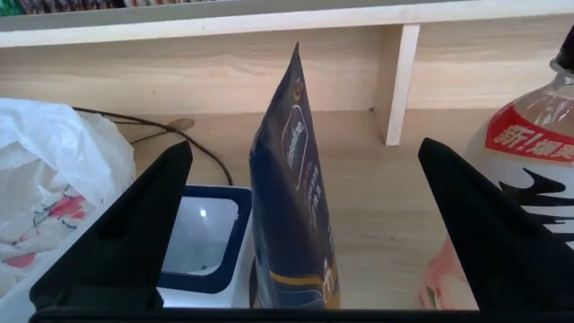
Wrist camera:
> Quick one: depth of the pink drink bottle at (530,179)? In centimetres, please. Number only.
11.1
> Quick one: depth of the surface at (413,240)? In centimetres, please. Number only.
28.2
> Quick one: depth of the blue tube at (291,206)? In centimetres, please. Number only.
11.5
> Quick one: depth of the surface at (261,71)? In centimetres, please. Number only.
45.4
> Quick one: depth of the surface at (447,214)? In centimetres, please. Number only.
10.1
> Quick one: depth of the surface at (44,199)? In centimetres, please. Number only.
37.2
